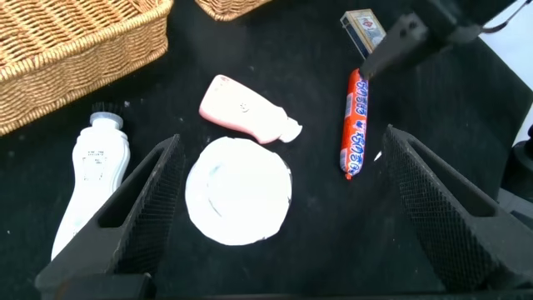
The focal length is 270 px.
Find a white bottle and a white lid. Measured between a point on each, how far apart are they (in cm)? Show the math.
White bottle: at (101, 153), depth ≈ 21.7 cm
White lid: at (293, 127), depth ≈ 31.2 cm
Offset in the image plane ≈ 17.0 cm
Depth offset = 31.2 - 21.7 = 9.5 cm
Distance = sqrt(offset in the image plane^2 + depth offset^2) = sqrt(17.0^2 + 9.5^2) = 19.5 cm
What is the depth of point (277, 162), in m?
0.273
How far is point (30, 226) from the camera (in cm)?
21.2
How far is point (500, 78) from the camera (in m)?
0.568
